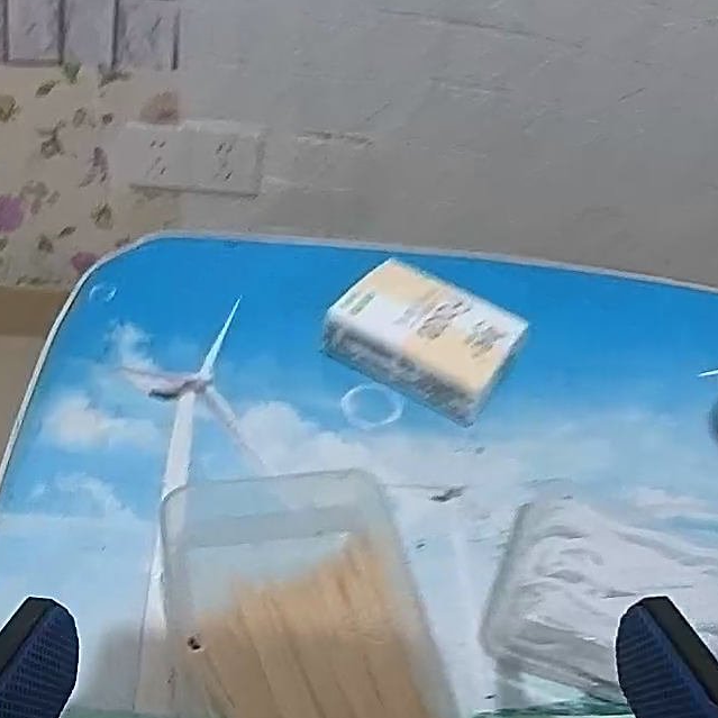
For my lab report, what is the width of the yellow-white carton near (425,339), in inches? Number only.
2.5
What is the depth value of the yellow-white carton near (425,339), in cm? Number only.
23.9
